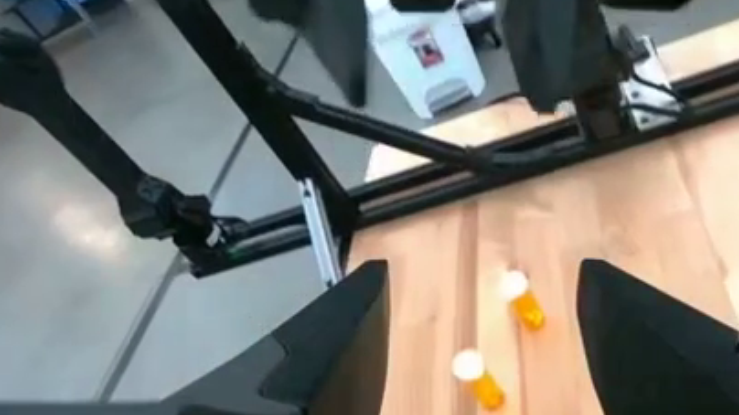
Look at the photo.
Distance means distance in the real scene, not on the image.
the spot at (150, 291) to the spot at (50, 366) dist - 0.508 m.
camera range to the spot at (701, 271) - 0.510 m.
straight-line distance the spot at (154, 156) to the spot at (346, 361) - 4.057 m.
